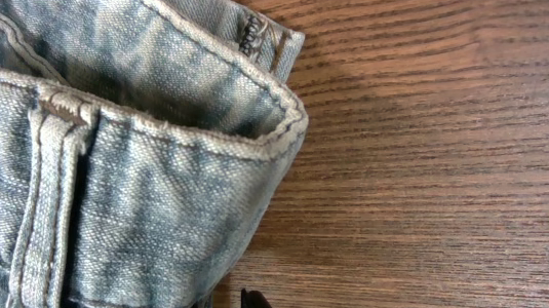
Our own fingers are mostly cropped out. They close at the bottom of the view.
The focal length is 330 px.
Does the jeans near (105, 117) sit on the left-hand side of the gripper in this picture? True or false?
true

